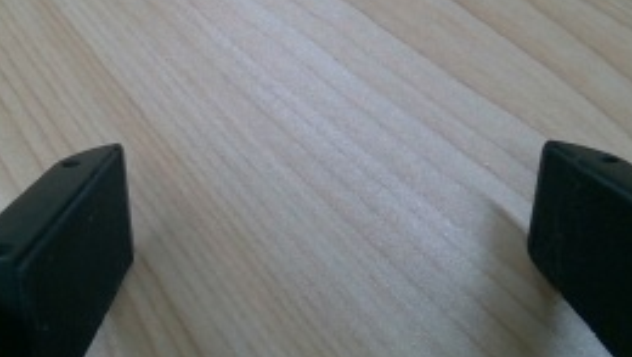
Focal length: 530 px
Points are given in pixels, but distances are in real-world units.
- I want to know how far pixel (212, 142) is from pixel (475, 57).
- 0.065 m
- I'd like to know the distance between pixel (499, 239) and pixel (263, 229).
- 0.046 m
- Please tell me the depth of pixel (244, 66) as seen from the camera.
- 0.121 m
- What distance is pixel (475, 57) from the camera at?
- 0.125 m
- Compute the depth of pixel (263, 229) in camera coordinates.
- 0.105 m
